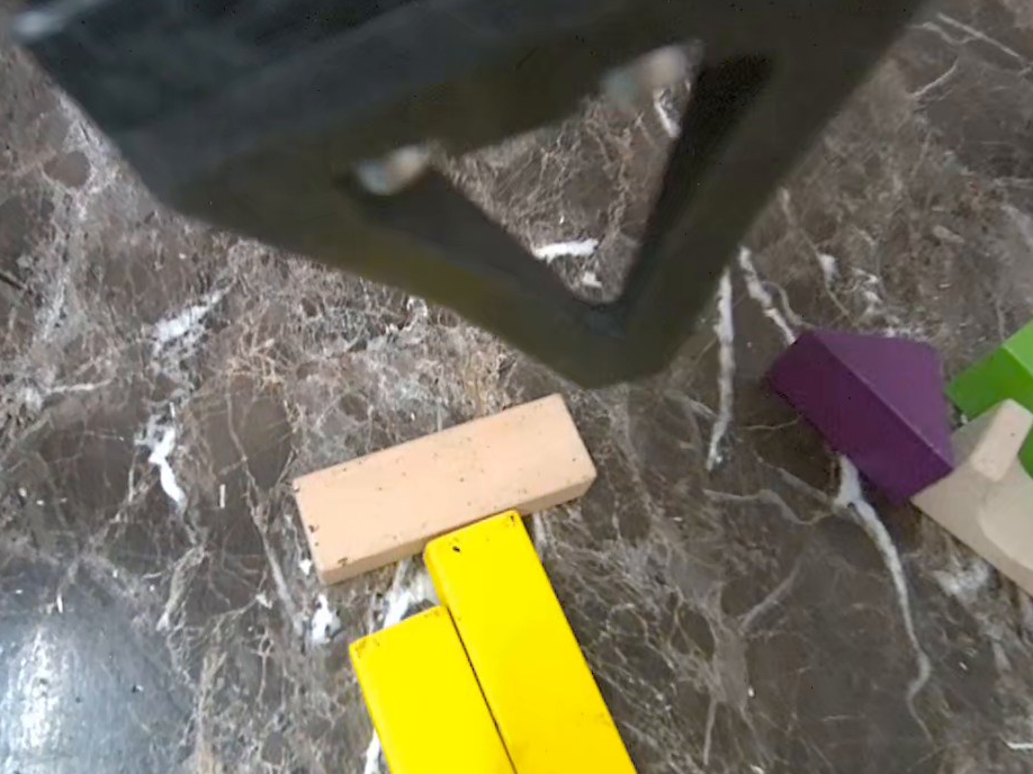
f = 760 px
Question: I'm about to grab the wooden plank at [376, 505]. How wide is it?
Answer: Around 2.8 centimetres

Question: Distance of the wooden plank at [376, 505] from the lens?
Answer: Around 22.2 centimetres

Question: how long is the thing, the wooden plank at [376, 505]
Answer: Around 8.8 centimetres

